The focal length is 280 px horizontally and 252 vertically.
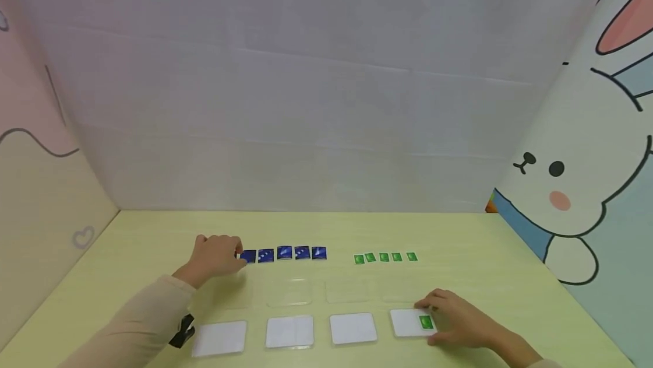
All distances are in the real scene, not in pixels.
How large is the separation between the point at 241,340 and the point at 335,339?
0.496 ft

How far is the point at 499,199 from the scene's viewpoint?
2.451 ft

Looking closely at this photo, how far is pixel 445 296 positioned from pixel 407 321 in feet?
0.27

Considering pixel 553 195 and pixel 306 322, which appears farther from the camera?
pixel 553 195

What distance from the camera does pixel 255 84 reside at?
52.9 cm

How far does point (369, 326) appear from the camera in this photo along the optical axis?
475mm

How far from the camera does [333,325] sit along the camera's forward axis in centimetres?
47.5

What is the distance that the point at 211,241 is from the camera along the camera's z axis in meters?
0.49

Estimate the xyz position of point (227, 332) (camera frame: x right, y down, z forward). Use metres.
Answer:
(-0.159, 0.265, 0.449)

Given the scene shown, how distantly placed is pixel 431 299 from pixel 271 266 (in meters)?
0.32

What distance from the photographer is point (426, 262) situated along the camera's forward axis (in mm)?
604

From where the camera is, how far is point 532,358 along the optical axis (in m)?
0.37

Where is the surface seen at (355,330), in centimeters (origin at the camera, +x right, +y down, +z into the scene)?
(5.0, 27.7, 46.8)

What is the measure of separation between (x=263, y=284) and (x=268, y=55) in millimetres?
469

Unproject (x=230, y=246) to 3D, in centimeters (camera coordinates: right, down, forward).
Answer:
(-16.6, 12.1, 48.9)

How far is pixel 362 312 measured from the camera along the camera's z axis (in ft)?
1.62

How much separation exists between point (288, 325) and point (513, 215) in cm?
63.6

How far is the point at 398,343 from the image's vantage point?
45.7cm

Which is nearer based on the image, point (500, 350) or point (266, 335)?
point (500, 350)

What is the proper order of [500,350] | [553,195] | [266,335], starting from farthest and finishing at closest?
[553,195] > [266,335] > [500,350]

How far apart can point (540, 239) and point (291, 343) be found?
0.60 metres

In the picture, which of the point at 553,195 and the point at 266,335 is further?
the point at 553,195

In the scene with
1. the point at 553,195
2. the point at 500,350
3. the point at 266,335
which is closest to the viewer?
the point at 500,350
